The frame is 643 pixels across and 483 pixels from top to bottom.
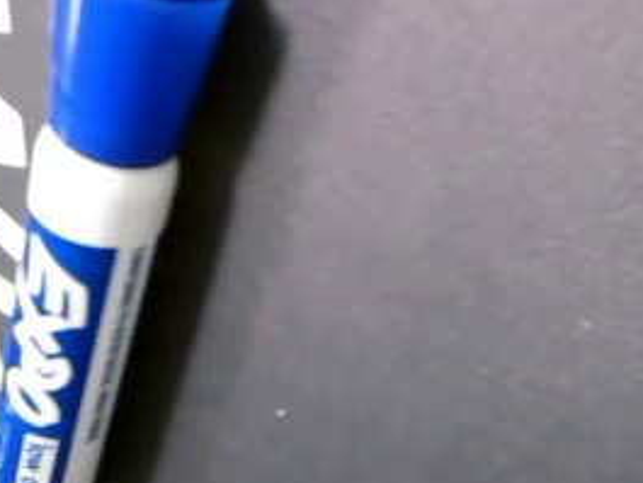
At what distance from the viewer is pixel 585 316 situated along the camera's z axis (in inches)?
3.29

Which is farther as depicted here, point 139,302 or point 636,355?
point 139,302

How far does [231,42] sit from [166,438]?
7.1 centimetres

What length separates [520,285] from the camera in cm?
8.8

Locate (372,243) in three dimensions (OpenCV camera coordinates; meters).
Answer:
(0.006, 0.000, 0.100)

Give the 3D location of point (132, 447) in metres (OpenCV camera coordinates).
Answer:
(-0.033, 0.036, 0.153)

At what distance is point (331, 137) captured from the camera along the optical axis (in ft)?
0.325

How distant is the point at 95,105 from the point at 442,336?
0.047m

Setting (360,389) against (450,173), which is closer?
(450,173)

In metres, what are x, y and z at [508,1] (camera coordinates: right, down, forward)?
(0.018, -0.023, 0.079)

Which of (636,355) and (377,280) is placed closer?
(636,355)

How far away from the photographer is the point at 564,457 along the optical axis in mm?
91

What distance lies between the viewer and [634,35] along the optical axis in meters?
0.072

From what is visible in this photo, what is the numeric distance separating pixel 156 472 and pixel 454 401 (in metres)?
0.071

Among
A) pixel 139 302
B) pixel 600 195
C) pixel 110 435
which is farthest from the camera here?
pixel 110 435

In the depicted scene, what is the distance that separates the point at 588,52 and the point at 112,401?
94mm

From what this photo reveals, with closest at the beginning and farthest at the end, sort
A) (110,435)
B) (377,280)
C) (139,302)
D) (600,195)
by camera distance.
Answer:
(600,195) < (377,280) < (139,302) < (110,435)

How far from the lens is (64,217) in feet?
0.358

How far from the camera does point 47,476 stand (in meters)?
0.140

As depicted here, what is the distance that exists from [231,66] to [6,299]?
83mm

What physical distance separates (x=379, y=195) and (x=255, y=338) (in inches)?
1.34

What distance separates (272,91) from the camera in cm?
10.3

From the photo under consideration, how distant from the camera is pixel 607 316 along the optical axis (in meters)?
0.082
